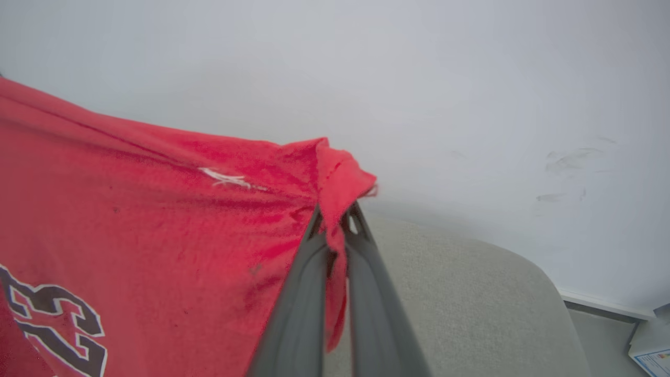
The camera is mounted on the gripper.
Query: Quick one: the spot at [579, 168] nearer the lens than the spot at [432, 324]?
Result: nope
Query: Checking: how far is the spot at [509, 184] from my camera right now?
Result: 49.7 cm
Query: depth of the spot at [343, 92]
Result: 45.5 cm
Query: closest to cam between the spot at [410, 58] and the spot at [491, 339]?
Result: the spot at [491, 339]
Query: Find out if the spot at [406, 163] is farther than 100 cm from the camera
Result: nope
Query: I'm wondering how far the spot at [579, 168] is from the spot at [432, 324].
Result: 40.2 cm
